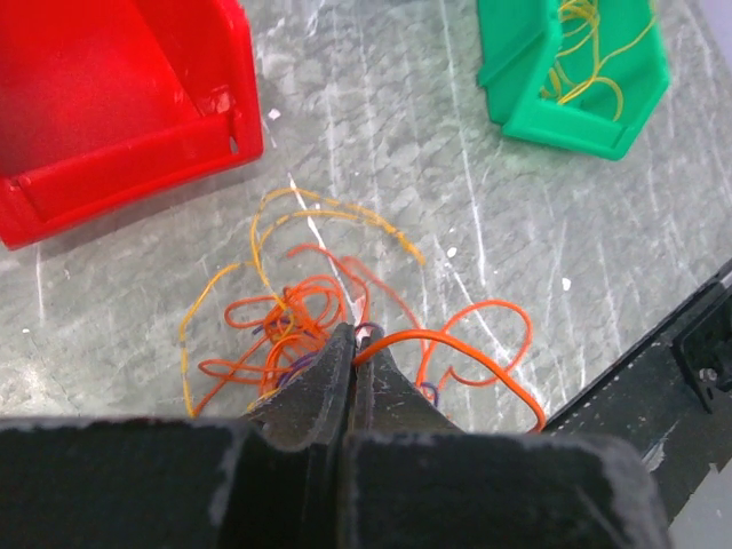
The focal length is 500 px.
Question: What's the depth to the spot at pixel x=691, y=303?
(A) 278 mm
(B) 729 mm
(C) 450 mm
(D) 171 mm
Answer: (C) 450 mm

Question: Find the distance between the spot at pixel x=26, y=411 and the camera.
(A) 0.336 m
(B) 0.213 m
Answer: (B) 0.213 m

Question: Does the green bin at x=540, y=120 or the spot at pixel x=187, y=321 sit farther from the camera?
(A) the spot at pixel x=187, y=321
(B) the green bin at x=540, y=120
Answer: (B) the green bin at x=540, y=120

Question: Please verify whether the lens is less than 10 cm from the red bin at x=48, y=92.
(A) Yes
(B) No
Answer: (B) No

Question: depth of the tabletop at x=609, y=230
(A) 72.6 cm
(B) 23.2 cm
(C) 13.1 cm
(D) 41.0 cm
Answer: (D) 41.0 cm

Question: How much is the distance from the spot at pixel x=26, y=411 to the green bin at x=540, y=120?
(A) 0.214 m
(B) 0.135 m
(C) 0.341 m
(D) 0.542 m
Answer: (C) 0.341 m

